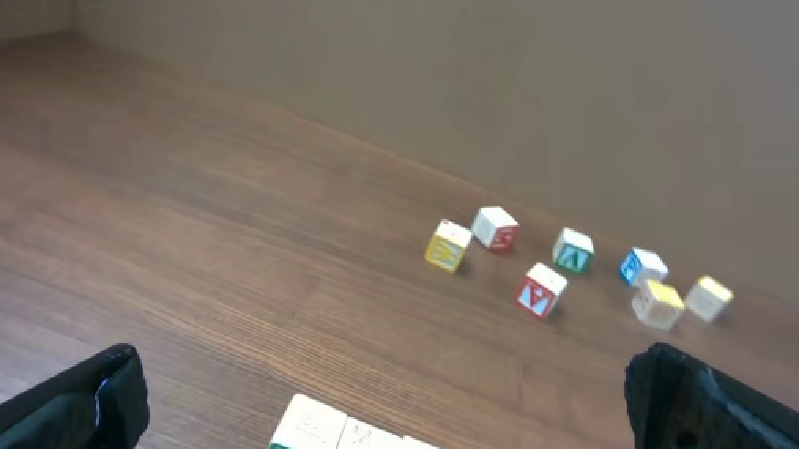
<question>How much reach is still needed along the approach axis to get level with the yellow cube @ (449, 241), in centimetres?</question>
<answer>30.7 centimetres</answer>
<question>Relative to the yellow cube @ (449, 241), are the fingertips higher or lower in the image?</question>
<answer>Lower</answer>
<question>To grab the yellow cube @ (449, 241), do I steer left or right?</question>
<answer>Right</answer>
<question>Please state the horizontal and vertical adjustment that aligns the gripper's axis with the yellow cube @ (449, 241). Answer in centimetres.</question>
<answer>Right: 4.5 centimetres, down: 16.2 centimetres</answer>
